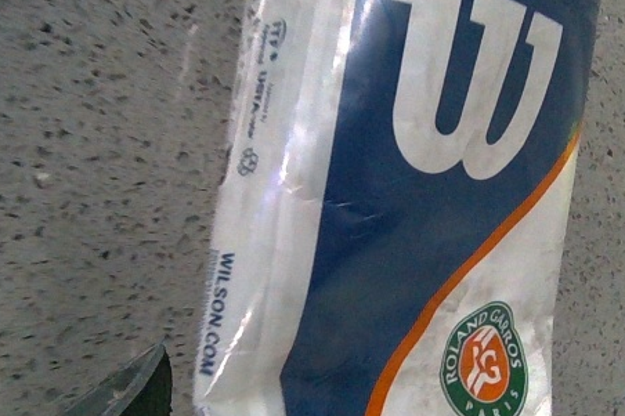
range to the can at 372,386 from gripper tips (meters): 0.006
